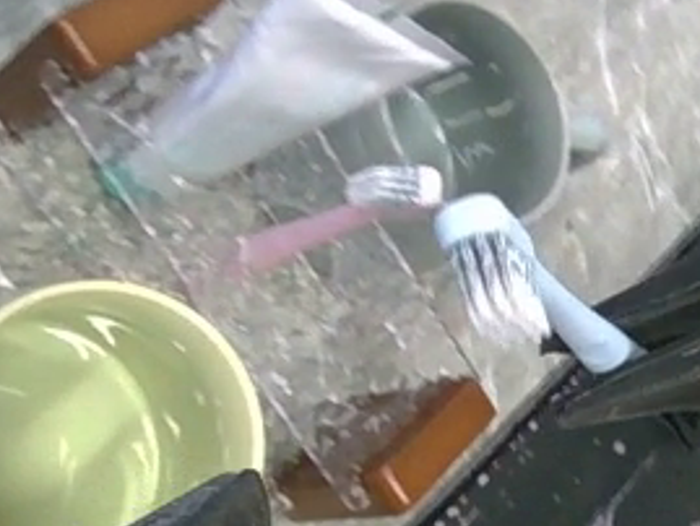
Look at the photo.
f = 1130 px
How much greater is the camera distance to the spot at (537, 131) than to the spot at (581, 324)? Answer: 21.7 centimeters
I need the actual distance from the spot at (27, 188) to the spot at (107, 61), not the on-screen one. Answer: 7.9 centimeters
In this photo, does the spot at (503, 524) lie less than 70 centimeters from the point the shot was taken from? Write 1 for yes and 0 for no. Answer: 1
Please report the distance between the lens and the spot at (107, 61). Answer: 36.1 centimeters
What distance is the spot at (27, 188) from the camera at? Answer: 42.0 centimeters
